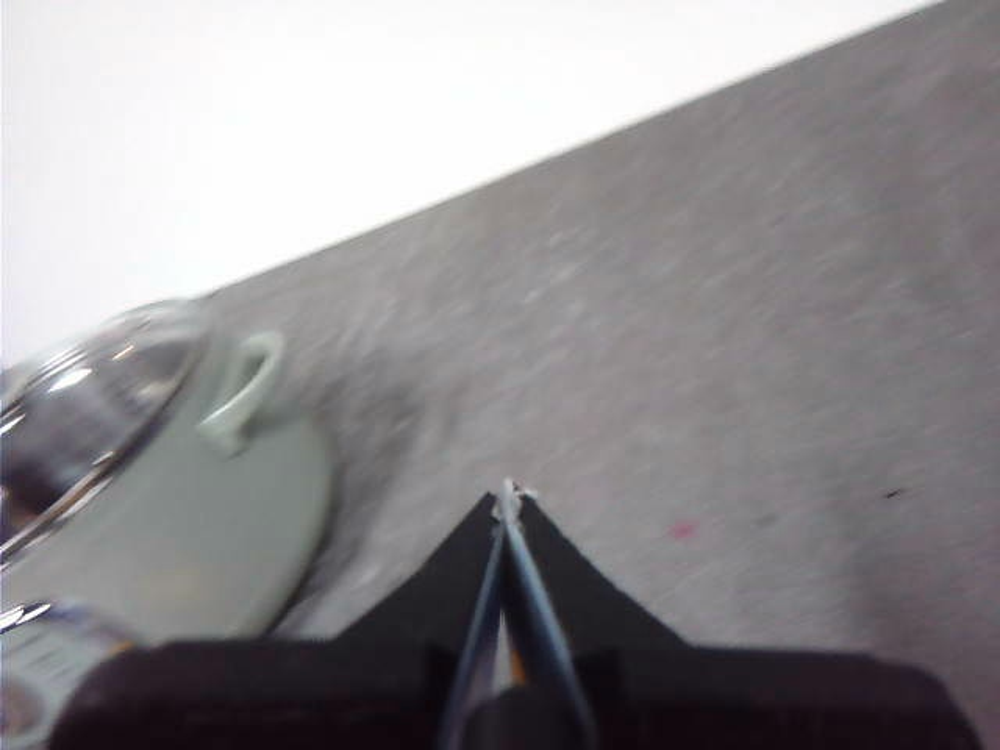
How much left-right adjustment before the fingers are lined up with the pot at column 149, row 500? Use a full sentence.
Answer:
The side-to-side move that centers the gripper on the pot at column 149, row 500 is 167 millimeters left.
How far must the end effector move forward until its tips are level with the pot at column 149, row 500? Use a full sentence.
Answer:
The approach depth from the fingertips to the pot at column 149, row 500 is about 169 millimeters.
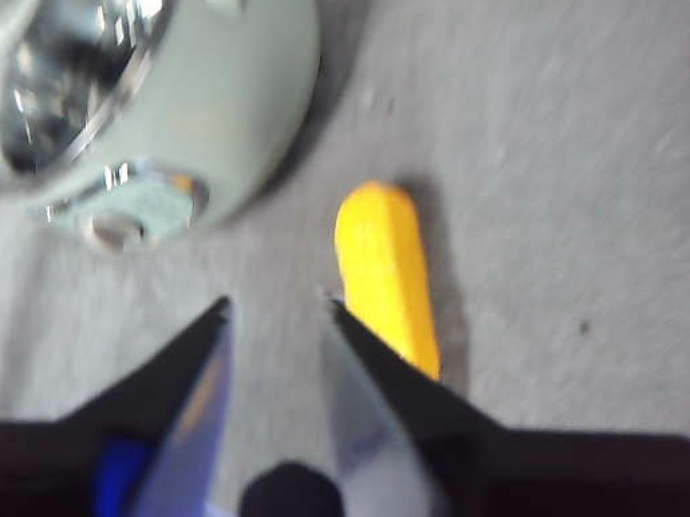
How much left-right adjustment before the fingers are lined up with the pot at column 152, row 62? Use a full sentence.
Answer:
The side-to-side move that centers the gripper on the pot at column 152, row 62 is 66 millimeters left.
How far must the end effector move forward until its tips are level with the corn at column 386, row 271? Use a full sentence.
Answer:
The approach depth from the fingertips to the corn at column 386, row 271 is about 151 millimeters.
